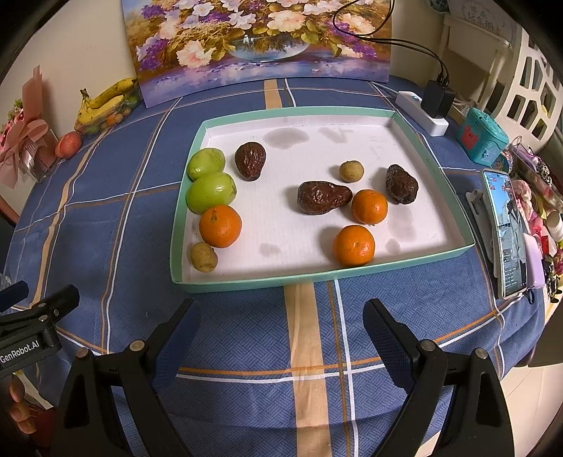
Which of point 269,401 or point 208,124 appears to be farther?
point 208,124

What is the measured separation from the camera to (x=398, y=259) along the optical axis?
7.30 inches

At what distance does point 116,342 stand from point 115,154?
13.25 inches

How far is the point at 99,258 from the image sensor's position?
0.204 m

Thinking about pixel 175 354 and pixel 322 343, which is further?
pixel 322 343

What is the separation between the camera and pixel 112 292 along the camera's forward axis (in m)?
0.183

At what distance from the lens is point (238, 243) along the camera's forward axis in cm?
20.2

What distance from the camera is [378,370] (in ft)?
0.464

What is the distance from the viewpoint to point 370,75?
359 millimetres

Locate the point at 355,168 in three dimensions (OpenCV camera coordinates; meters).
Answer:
(0.079, -0.076, 0.208)

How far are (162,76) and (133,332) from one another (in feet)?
1.662

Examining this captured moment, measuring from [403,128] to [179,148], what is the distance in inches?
13.20

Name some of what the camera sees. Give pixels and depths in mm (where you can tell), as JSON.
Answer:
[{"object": "wrinkled dark fruit", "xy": [251, 160], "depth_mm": 218}, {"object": "small round fruit", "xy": [350, 171], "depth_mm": 210}, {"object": "phone", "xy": [507, 231]}, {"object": "shallow green-rimmed tray", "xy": [436, 254]}, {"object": "small brownish fruit", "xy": [204, 257], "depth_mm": 175}]

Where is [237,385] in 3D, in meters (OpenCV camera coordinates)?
(-0.035, 0.116, 0.144)

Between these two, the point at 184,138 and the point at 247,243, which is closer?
the point at 247,243

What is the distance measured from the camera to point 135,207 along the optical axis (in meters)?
0.234

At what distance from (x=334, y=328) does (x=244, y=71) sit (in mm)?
493

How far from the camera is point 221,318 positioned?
0.563 ft
